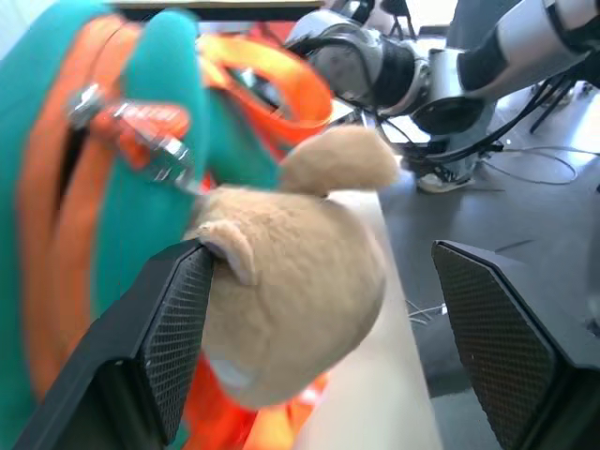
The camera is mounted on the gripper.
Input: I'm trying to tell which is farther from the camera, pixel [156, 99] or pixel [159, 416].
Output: pixel [156, 99]
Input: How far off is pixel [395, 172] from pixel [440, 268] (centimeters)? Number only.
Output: 3.7
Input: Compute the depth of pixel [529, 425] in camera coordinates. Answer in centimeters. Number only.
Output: 6.2
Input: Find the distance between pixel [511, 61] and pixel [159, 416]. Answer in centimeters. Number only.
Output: 37.0
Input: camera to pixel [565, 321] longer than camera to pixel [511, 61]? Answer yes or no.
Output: no
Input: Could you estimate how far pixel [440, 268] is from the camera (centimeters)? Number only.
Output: 11.2
